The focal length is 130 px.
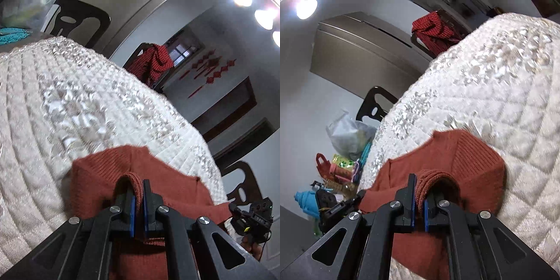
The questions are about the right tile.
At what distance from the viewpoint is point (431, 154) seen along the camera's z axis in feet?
0.684

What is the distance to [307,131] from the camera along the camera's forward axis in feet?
2.658

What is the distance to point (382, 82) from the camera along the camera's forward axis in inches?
43.20

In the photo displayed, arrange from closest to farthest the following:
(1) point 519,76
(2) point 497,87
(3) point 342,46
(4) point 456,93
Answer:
1. (1) point 519,76
2. (2) point 497,87
3. (4) point 456,93
4. (3) point 342,46

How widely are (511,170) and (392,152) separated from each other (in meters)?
0.339

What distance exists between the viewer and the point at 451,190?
0.111m

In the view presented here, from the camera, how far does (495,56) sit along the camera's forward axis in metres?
0.188

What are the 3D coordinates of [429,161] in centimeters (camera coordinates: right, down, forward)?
(1.5, 3.4, 20.6)

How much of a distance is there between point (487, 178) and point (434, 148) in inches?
4.45

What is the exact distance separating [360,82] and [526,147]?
1.347 m

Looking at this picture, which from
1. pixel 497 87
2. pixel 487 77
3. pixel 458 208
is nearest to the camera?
pixel 458 208

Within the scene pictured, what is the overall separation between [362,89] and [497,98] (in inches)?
51.70

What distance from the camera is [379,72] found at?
3.313 ft

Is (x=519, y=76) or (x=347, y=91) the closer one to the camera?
(x=519, y=76)

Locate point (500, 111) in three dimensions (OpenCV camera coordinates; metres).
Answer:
(0.102, -0.038, 0.145)

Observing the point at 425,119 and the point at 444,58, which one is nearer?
the point at 425,119

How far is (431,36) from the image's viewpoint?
78.5 centimetres

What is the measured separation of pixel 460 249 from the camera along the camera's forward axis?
1.70 inches

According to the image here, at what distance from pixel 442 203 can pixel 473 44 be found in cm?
38.8

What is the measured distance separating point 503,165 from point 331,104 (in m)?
1.365

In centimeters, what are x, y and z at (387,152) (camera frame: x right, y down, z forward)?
(-10.7, 4.3, 43.1)

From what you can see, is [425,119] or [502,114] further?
[425,119]

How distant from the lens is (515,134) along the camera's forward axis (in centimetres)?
11.6
